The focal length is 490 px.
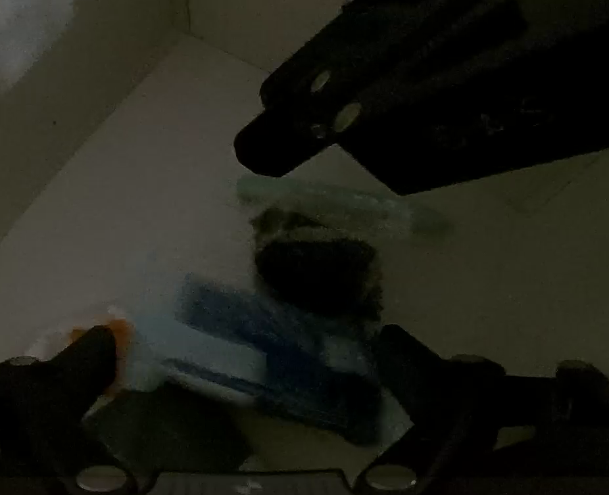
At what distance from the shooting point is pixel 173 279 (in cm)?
19.6

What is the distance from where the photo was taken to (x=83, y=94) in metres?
0.190

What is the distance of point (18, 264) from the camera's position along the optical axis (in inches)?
7.34

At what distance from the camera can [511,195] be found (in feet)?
0.731

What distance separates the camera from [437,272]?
0.208 metres

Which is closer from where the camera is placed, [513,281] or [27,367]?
[27,367]

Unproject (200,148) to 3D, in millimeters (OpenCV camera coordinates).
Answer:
(-47, -45, 219)

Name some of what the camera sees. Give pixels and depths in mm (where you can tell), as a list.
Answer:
- pale green stick (343, 205)
- white cardboard box (66, 52): 164 mm

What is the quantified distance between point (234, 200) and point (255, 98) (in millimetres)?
55

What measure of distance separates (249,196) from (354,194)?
0.046 m

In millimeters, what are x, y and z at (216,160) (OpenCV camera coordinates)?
(-39, -39, 218)

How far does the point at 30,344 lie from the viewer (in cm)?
17.5

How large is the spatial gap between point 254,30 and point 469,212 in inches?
5.13

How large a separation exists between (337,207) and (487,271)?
0.075 metres

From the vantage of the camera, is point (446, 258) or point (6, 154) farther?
point (446, 258)

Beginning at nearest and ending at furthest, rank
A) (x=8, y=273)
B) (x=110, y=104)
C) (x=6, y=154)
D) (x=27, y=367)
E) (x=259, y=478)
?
(x=259, y=478) < (x=27, y=367) < (x=6, y=154) < (x=8, y=273) < (x=110, y=104)

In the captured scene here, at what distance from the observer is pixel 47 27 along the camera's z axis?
147 mm

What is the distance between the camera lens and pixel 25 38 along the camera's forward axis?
140 millimetres
